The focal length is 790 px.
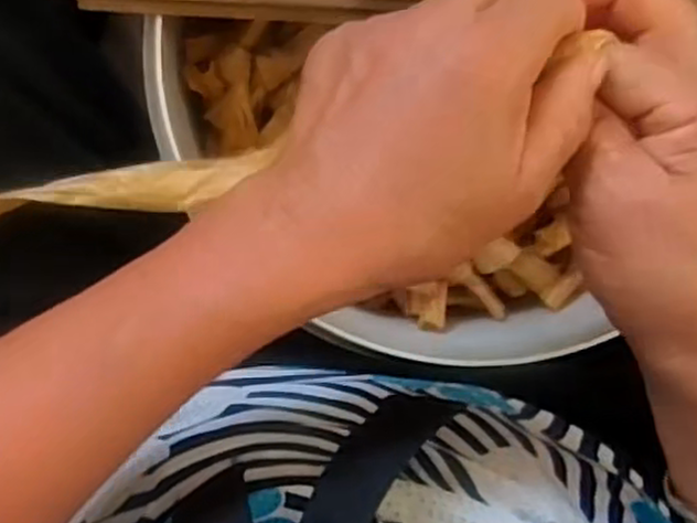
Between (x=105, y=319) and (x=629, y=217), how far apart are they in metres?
0.165

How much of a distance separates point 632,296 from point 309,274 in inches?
4.04

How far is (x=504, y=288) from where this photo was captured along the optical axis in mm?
457

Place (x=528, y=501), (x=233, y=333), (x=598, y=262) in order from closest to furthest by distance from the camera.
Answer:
(x=233, y=333), (x=598, y=262), (x=528, y=501)

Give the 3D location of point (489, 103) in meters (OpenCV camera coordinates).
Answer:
(0.041, -0.047, 0.239)

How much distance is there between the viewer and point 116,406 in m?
0.248

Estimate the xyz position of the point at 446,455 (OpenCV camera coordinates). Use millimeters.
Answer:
(35, 73, 316)

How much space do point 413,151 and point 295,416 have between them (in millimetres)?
136

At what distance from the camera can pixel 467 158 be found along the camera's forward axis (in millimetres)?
239

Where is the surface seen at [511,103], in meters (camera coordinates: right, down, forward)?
(0.047, -0.047, 0.241)

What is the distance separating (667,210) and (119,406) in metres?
0.179

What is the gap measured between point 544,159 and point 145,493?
0.196 metres

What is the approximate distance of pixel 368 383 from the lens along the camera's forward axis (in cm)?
35.5

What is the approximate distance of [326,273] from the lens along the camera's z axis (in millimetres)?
239

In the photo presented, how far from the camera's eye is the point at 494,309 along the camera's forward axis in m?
0.453

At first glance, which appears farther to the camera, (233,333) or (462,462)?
(462,462)

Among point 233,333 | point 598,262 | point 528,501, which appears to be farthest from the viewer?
point 528,501

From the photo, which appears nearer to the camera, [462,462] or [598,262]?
[598,262]

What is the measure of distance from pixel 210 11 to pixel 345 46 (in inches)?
4.63

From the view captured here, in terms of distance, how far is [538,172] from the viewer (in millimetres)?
248

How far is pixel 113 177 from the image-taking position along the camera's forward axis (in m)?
0.348

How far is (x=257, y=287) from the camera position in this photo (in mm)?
236

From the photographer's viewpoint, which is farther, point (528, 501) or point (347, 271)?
point (528, 501)
